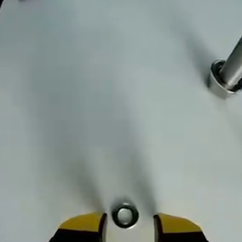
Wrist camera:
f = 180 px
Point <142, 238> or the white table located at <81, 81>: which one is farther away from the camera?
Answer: The white table located at <81, 81>.
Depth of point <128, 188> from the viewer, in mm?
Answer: 124 millimetres.
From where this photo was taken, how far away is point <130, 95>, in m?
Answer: 0.151 metres.
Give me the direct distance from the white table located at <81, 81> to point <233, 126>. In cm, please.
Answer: 14.2 centimetres.
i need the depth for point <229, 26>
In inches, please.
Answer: 7.5 inches.
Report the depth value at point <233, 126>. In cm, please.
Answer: 13.8 centimetres.
